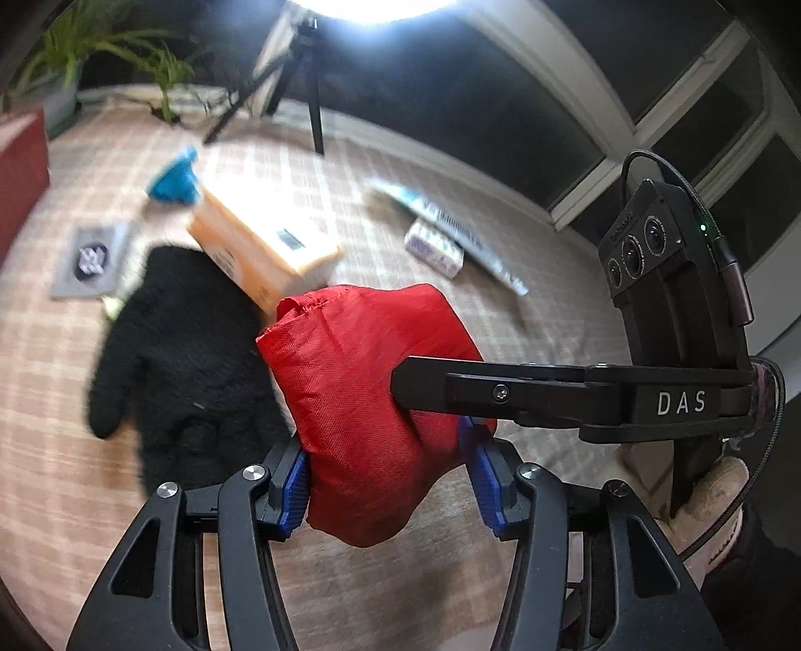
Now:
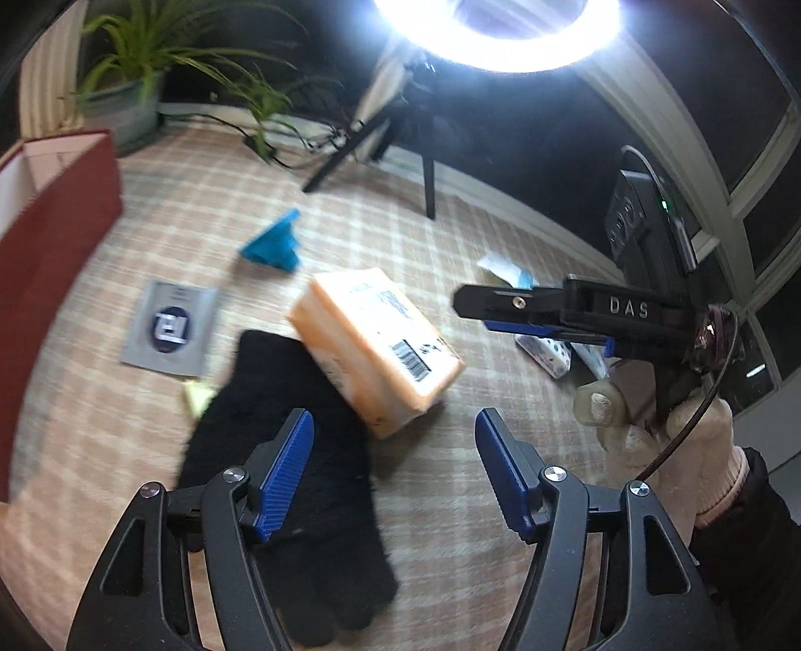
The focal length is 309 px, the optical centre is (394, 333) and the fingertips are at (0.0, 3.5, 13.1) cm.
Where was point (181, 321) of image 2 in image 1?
[100, 255]
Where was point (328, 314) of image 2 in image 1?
[218, 214]
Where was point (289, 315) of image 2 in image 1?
[187, 227]
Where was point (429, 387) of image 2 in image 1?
[306, 260]
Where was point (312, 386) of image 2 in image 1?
[210, 280]
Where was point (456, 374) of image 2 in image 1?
[336, 258]
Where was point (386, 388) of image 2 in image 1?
[268, 263]
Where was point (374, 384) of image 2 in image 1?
[258, 261]
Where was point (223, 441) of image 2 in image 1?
[133, 334]
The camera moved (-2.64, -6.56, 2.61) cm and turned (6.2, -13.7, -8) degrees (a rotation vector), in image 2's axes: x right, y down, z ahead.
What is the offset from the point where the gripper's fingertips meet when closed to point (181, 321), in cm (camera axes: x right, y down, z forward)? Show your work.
In image 1: (100, 255)
Lens distortion: too large to triangulate
Depth ~ 19.1 cm
Right of the camera ~ -15.9 cm
Down from the camera ~ -0.8 cm
Offset = (right, down, depth) - fingertips = (-15.9, -0.8, 19.1) - (0.0, 3.5, 13.1) = (-15.9, -4.3, 6.0) cm
Between the fingers? no
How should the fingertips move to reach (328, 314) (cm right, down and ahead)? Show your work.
In image 1: (218, 214)
Lens distortion: too large to triangulate
Depth ~ 18.7 cm
Right of the camera = (x - centre x) * depth / focal length = (328 - 394) * 18.7 / 309 = -4.0 cm
Down from the camera = (y - centre y) * depth / focal length = (314 - 333) * 18.7 / 309 = -1.1 cm
Offset = (right, down, depth) - fingertips = (-4.0, -1.1, 18.7) - (0.0, 3.5, 13.1) = (-4.0, -4.6, 5.6) cm
Between the fingers? no
